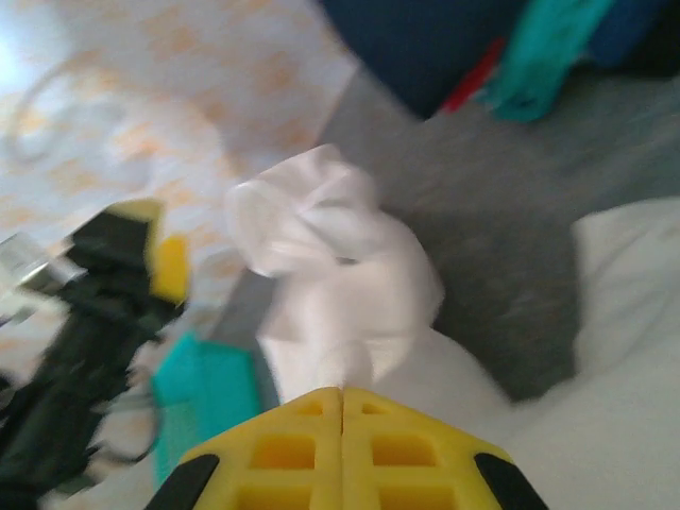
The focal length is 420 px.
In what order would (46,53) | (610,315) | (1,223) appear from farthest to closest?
(1,223)
(46,53)
(610,315)

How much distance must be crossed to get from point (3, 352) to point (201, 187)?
45.6 cm

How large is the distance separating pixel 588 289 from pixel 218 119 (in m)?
0.460

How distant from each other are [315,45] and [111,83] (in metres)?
0.240

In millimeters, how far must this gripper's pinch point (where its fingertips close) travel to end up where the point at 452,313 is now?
314

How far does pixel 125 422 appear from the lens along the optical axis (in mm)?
894

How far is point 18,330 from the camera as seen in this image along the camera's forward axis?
668 millimetres

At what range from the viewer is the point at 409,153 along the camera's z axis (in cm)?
45.1

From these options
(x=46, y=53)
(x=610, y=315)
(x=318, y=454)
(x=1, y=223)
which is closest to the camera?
(x=318, y=454)

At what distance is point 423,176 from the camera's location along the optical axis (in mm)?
433

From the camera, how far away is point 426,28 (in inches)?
10.07

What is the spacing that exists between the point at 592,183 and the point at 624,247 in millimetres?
53

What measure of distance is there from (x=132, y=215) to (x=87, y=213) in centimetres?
32.1

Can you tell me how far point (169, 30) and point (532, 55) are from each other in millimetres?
371

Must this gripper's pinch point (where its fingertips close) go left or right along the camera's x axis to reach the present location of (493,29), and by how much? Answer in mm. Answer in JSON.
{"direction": "right", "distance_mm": 87}

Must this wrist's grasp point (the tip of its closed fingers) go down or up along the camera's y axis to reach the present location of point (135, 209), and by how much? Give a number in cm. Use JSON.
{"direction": "up", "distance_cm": 6.6}

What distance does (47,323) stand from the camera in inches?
26.76

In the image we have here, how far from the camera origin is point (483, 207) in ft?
1.222

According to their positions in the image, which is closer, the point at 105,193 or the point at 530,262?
the point at 530,262

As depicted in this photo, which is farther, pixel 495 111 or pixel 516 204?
pixel 516 204

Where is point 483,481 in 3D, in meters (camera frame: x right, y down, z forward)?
(0.019, 0.032, 0.057)

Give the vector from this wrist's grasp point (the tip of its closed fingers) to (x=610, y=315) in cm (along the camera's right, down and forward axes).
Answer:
(18.0, 0.8, 18.6)

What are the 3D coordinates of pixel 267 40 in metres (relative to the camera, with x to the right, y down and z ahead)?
(-0.091, -0.249, 0.488)

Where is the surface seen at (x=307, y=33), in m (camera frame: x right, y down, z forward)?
(-0.044, -0.264, 0.499)

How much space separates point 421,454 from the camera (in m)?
0.072

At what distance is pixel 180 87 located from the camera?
1.600ft

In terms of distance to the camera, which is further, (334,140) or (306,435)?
(334,140)
